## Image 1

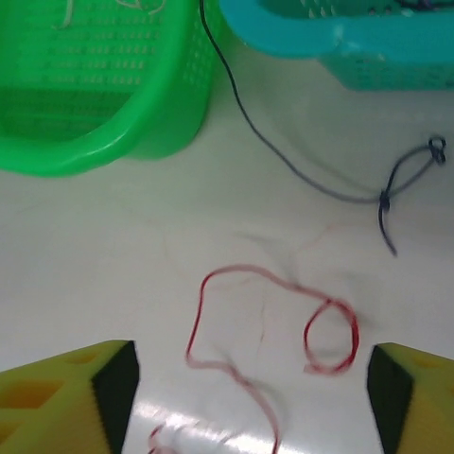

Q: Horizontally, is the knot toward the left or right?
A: right
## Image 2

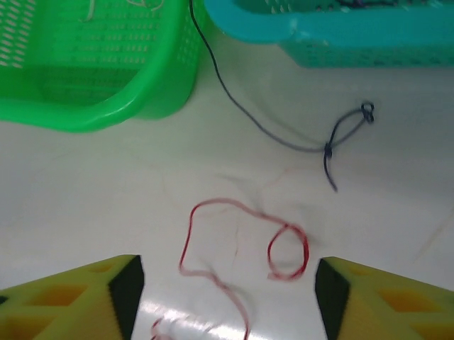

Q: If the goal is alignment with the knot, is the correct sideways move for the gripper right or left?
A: right
